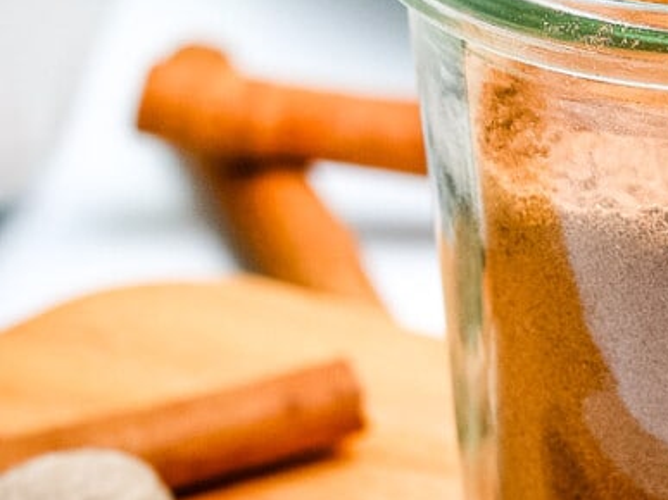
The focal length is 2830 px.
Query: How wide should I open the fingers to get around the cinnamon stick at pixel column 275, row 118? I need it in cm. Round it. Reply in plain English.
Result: Something like 1 centimetre.
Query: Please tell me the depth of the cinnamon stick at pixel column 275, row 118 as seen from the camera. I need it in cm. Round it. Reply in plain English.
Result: Its depth is about 35 centimetres.
